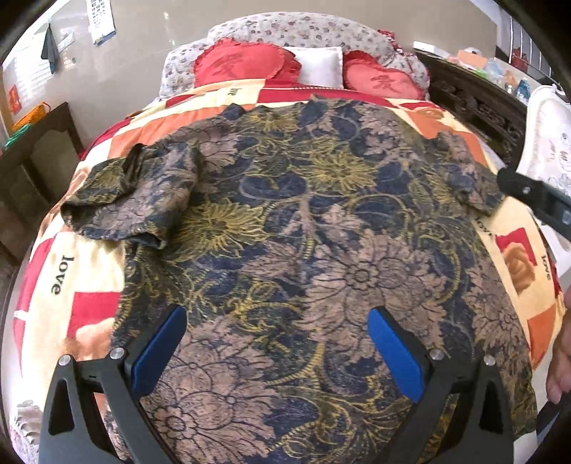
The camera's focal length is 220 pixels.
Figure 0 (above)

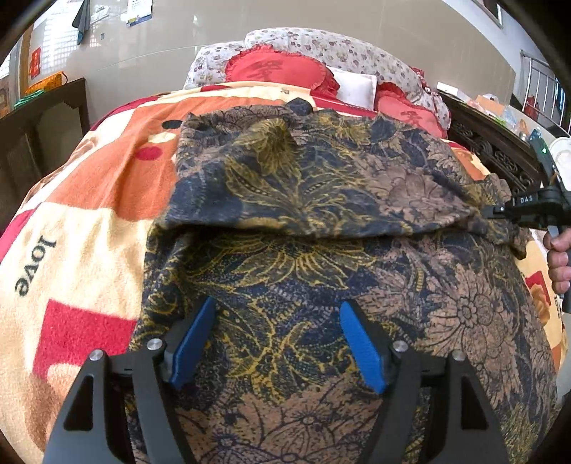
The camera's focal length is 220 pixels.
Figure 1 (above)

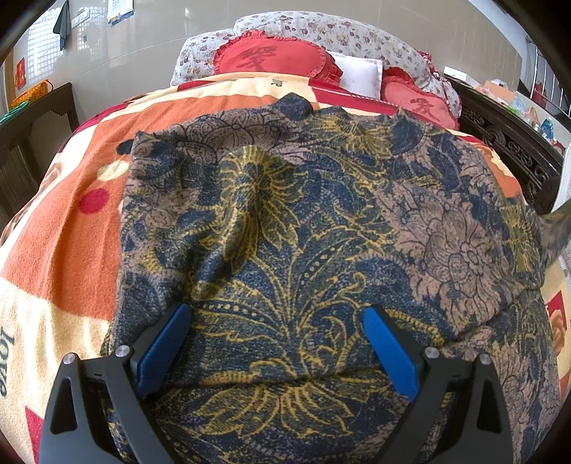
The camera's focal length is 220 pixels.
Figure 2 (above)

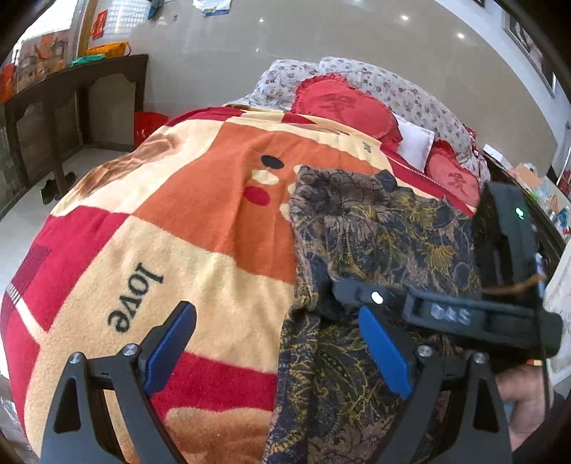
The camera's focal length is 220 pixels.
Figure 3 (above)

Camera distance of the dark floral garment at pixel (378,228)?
The dark floral garment at pixel (378,228) lies at roughly 23.6 centimeters from the camera.
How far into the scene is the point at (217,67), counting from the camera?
The distance from the camera to the point at (217,67) is 97.1 centimeters.
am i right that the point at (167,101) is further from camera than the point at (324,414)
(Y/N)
Y.
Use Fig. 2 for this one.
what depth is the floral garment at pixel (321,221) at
From the look of it, the floral garment at pixel (321,221) is 13.4 centimeters from the camera.
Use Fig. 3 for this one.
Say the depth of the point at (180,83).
From where the picture was taken, the point at (180,83) is about 105.3 centimeters away.
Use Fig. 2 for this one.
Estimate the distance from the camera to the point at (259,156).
The point at (259,156) has a depth from the camera of 14.0 centimeters.
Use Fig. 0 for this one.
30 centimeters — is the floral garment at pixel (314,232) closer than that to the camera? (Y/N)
Y.
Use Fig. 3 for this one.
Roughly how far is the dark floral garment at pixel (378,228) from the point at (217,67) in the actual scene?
The real-world distance between the dark floral garment at pixel (378,228) and the point at (217,67) is approximately 136.7 centimeters.
